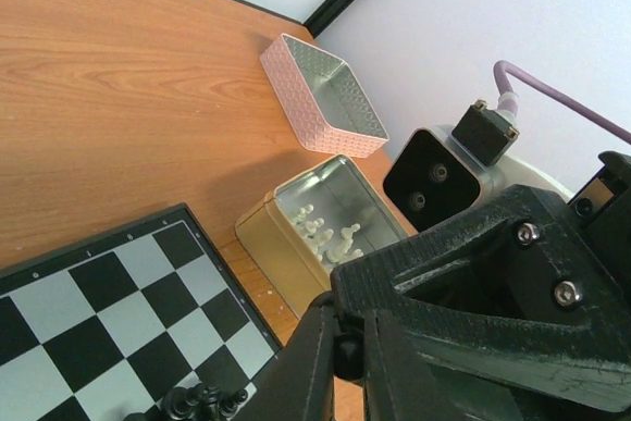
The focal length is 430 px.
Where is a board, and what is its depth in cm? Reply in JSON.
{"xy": [136, 311], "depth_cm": 26.8}
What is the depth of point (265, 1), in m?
0.771
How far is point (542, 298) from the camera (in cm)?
11.8
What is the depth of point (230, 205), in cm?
40.8
